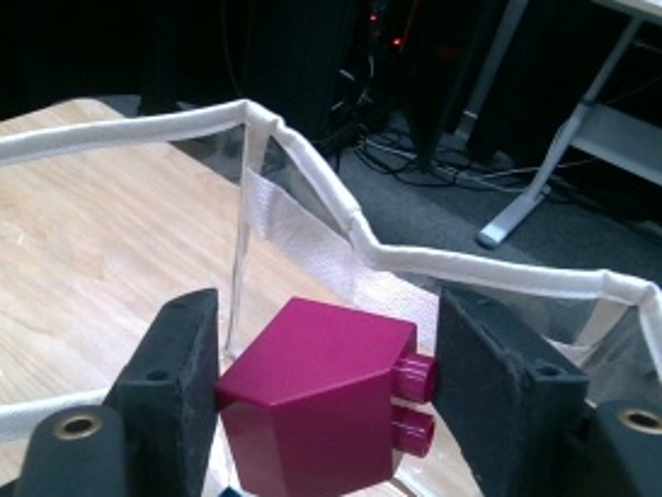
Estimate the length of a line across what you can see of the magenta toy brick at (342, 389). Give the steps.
Physical size ~ 4.0 cm
Opposite edges: (223, 425), (433, 363)
Size in pixels = sqrt((433 - 223)**2 + (425 - 363)**2) = 219 px
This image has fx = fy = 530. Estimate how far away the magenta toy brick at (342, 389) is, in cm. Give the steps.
Depth = focal length * physical size / size in pixels = 530 * 4.0 / 219 = 9.7 cm
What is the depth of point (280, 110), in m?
1.58
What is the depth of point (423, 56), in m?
1.82
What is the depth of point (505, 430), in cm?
7.6
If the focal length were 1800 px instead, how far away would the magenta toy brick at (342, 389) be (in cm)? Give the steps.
Depth = focal length * physical size / size in pixels = 1800 * 4.0 / 219 = 32.9 cm
